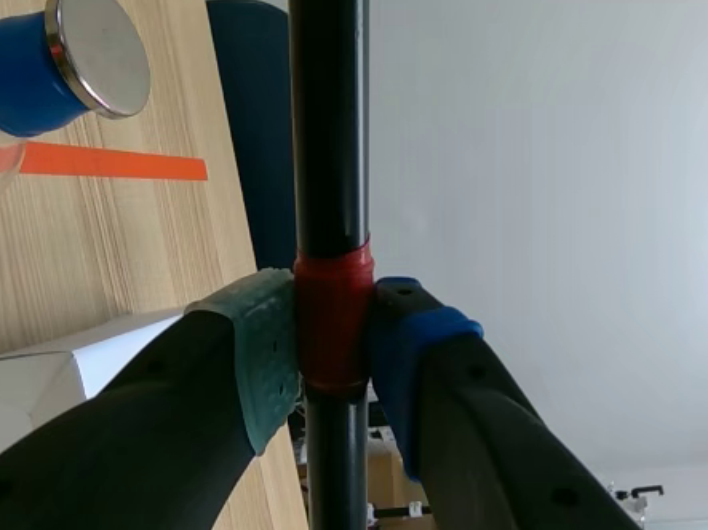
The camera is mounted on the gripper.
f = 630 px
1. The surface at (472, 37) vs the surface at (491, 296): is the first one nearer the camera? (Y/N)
Y
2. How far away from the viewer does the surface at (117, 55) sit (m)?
Approx. 0.23 m
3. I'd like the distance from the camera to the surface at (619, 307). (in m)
Approx. 1.64 m
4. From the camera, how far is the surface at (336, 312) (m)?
Approx. 0.11 m
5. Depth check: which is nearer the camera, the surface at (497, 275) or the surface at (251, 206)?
The surface at (251, 206)
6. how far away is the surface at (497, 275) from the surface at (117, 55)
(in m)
Approx. 1.48 m
